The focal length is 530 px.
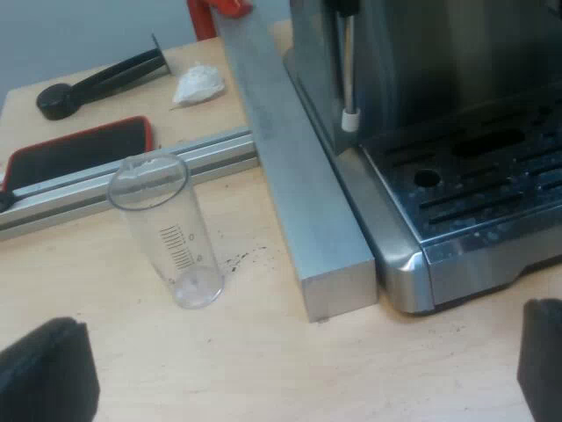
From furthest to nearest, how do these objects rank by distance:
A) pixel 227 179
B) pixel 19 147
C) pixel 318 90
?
pixel 19 147, pixel 227 179, pixel 318 90

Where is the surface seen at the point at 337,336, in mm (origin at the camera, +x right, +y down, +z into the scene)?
(34, 77, 367)

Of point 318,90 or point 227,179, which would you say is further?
point 227,179

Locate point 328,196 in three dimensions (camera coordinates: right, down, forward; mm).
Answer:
(30, -20, 389)

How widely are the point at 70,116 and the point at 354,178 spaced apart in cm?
37.3

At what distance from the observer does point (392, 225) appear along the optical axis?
35.6cm

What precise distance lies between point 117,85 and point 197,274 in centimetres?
34.0

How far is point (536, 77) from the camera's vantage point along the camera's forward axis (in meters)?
0.416

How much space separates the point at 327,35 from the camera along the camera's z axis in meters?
0.357

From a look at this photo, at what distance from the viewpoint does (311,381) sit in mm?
347

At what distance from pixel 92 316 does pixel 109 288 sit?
2.6 centimetres

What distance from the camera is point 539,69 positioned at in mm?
412

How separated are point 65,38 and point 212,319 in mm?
598

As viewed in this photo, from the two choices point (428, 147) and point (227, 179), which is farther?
point (227, 179)

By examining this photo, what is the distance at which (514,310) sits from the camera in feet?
1.180

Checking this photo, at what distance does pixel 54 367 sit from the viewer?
0.337ft

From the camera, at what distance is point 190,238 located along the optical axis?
1.147ft

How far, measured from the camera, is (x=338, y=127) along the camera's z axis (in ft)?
1.336

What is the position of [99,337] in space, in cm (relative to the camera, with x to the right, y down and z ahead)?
(-14.0, 8.4, 39.8)

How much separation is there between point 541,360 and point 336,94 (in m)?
0.307

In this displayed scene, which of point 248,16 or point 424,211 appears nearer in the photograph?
point 424,211

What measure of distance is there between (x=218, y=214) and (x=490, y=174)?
0.743ft

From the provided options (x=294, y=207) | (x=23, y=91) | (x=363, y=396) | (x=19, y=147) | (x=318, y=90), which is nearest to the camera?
(x=363, y=396)
